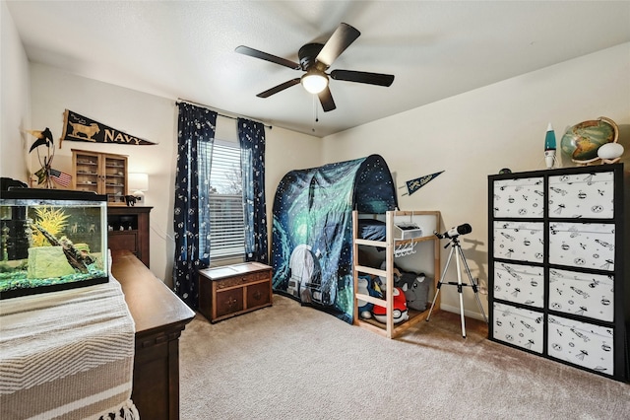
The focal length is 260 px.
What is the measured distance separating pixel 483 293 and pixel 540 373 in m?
0.83

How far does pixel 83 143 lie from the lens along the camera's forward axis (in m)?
2.60

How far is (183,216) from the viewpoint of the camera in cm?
310

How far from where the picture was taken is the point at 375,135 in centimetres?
385

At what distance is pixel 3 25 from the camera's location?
163 cm

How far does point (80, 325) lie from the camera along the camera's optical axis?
2.44 feet

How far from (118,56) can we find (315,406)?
3.12 metres

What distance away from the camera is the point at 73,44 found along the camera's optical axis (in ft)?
6.90

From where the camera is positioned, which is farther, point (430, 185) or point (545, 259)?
point (430, 185)

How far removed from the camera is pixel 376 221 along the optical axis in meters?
3.38

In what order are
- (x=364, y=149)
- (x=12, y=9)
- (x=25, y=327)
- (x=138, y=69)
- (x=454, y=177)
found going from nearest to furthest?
(x=25, y=327) → (x=12, y=9) → (x=138, y=69) → (x=454, y=177) → (x=364, y=149)

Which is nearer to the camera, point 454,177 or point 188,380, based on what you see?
point 188,380

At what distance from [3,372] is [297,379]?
170 centimetres

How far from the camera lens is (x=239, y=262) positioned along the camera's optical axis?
364 centimetres

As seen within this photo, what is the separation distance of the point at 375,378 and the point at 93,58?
11.5 feet

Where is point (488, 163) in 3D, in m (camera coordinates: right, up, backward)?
(1.86, 0.50, -2.80)

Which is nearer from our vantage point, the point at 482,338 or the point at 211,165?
the point at 482,338

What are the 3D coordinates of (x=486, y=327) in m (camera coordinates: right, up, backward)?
(1.75, -1.20, -2.65)

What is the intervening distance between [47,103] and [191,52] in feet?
5.01

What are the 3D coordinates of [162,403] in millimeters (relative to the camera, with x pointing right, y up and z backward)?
(-505, -642, -866)

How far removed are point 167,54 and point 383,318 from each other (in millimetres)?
3146

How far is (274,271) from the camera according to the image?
3812mm

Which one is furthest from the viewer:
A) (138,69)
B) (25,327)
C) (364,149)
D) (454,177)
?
(364,149)
